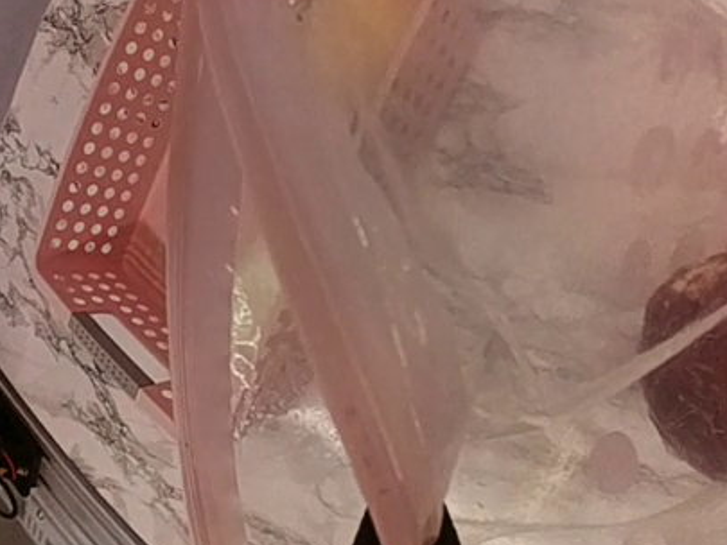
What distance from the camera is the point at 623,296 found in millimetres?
288

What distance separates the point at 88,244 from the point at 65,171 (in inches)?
2.62

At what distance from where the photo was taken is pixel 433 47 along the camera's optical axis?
1.051ft

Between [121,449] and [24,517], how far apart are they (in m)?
0.21

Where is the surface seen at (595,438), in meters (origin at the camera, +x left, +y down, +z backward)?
(-0.115, 0.085, -0.290)

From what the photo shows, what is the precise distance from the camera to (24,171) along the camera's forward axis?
1.827 feet

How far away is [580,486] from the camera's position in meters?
0.29

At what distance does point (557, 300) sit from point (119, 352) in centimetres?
26.0

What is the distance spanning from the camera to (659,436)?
0.902 feet

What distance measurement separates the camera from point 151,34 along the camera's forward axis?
38.1 centimetres

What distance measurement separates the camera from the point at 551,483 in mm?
298

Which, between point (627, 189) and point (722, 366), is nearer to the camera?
point (722, 366)

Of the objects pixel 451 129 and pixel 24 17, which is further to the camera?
pixel 24 17

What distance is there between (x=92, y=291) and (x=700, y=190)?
0.39 m

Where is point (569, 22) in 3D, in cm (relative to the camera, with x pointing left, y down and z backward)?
(-11.1, -13.3, -30.0)

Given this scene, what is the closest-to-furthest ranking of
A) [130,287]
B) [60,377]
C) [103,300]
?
[103,300] < [130,287] < [60,377]

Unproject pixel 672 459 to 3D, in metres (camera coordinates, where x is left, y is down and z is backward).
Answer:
(-0.151, 0.096, -0.272)

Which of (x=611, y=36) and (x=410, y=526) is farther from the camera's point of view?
(x=611, y=36)

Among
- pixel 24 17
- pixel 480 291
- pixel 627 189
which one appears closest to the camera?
pixel 627 189

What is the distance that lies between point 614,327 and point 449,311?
8.5cm

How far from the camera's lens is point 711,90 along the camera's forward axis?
0.27 meters

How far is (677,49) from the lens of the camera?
0.28 m
